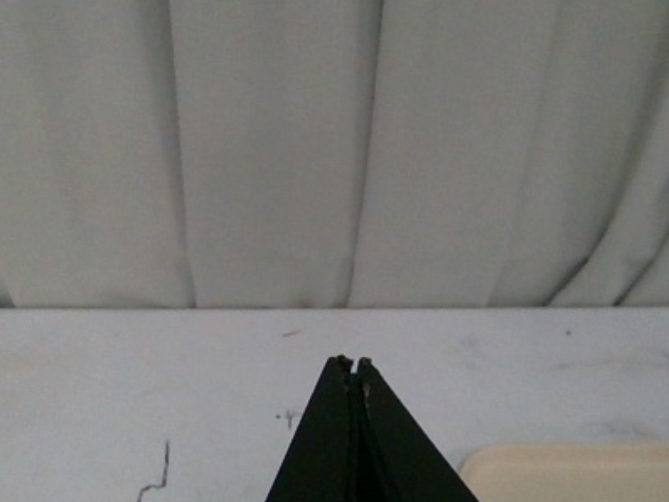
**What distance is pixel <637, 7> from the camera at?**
About 387 mm.

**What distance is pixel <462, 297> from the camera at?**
About 526 mm.

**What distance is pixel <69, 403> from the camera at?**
About 435 mm.

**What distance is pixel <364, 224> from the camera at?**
About 458 mm.

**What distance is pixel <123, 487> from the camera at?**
About 384 mm.

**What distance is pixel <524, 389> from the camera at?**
About 473 mm.

